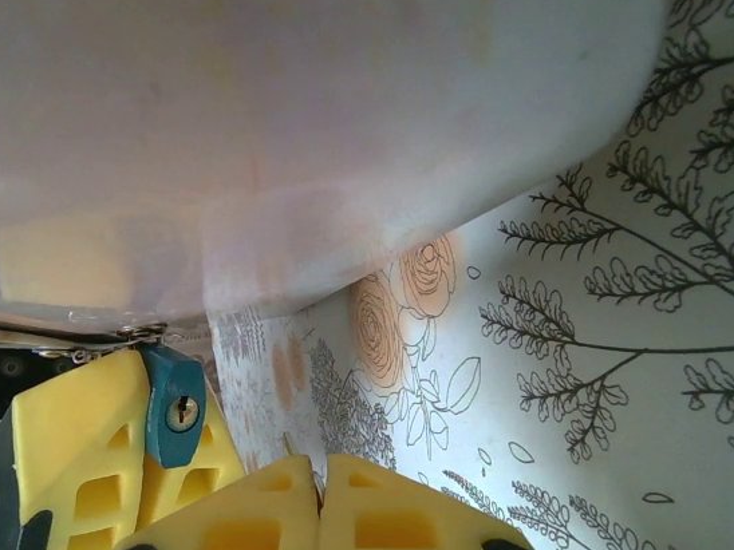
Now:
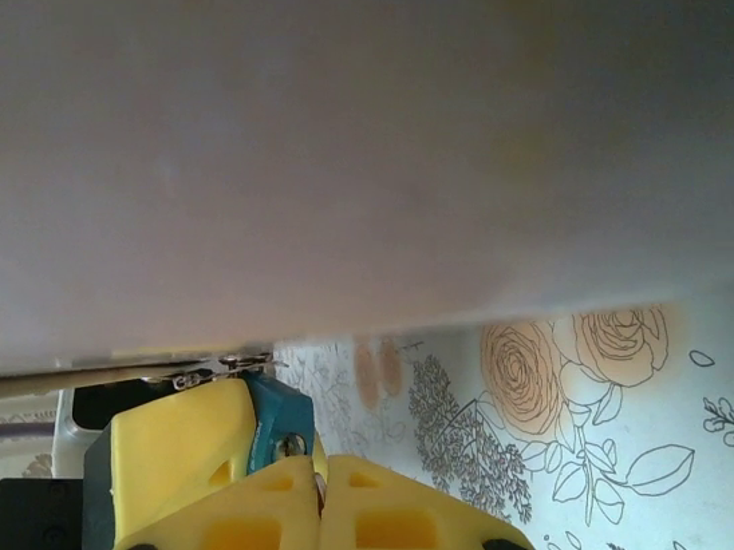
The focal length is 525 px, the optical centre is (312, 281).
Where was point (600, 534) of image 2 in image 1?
[438, 464]
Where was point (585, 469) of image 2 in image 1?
[422, 405]
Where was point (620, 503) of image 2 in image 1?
[446, 428]
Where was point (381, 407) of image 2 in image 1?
[293, 405]
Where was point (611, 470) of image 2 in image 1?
[437, 399]
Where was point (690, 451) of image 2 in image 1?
[477, 359]
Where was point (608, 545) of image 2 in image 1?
[443, 472]
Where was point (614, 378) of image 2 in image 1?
[429, 311]
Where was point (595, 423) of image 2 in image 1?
[423, 359]
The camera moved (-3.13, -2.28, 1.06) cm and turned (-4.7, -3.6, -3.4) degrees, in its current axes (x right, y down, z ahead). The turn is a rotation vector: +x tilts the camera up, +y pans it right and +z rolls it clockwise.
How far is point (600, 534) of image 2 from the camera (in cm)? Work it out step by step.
Same point in image 1: (438, 464)
Lens distortion: small
With the camera's turn undone = (438, 464) rotated by (4.7, 3.6, 3.4) degrees = (460, 427)
Shift in x = 460 - 600 = -140 px
Pixels from centre = 460 - 312 = 148 px
Depth = (focal length * move right - pixels from centre * move ahead) / shift = (525 * (-3.13) - 148 * 1.06) / (-140) = (-1643.25 - 156.88) / (-140) = -1800.13 / (-140) = 12.9 cm
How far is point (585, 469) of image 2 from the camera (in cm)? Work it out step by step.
Same point in image 1: (422, 405)
Lens distortion: small
With the camera's turn undone = (422, 405) rotated by (4.7, 3.6, 3.4) degrees = (449, 369)
Shift in x = 449 - 585 = -136 px
Pixels from centre = 449 - 312 = 137 px
Depth = (focal length * move right - pixels from centre * move ahead) / shift = (525 * (-3.13) - 137 * 1.06) / (-136) = (-1643.25 - 145.22) / (-136) = -1788.47 / (-136) = 13.2 cm
